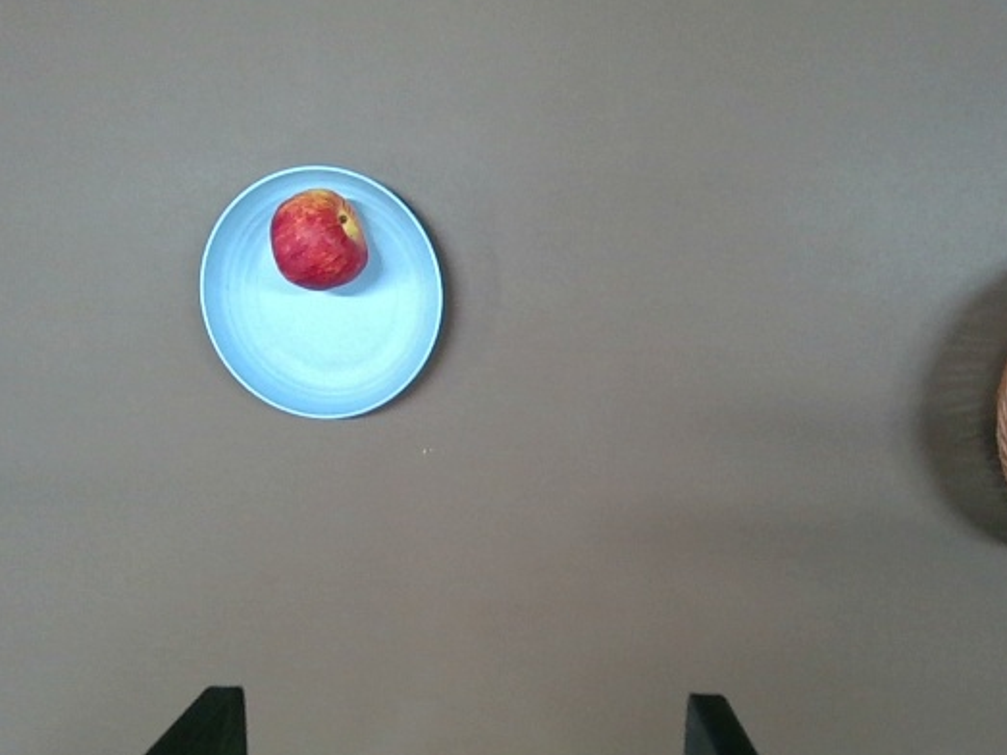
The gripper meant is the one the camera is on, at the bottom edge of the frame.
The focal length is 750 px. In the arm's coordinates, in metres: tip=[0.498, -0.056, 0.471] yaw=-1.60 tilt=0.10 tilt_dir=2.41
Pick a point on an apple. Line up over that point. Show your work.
Apple: at (320, 239)
Where the gripper would land: (539, 432)
Error right in the image ≈ -0.143 m
Error up in the image ≈ 0.152 m
Image right, in the arm's axes = (cos(yaw), sin(yaw)) = (cos(-1.60), sin(-1.60)) = (-0.029, -1.000)
Image up, in the arm's axes = (-sin(yaw), cos(yaw)) = (1.000, -0.029)
Move = error right * image right + error up * image up = -0.143 * (-0.029, -1.000) + 0.152 * (1.000, -0.029) = (0.156, 0.139) m
Goal = tip + move = (0.498, -0.056) + (0.156, 0.139) = (0.654, 0.083) m
Length of the move = sqrt(0.156^2 + 0.139^2) = 0.209 m
Lined up before moving (within 0.02 m)? 0.209 >= 0.02, so no
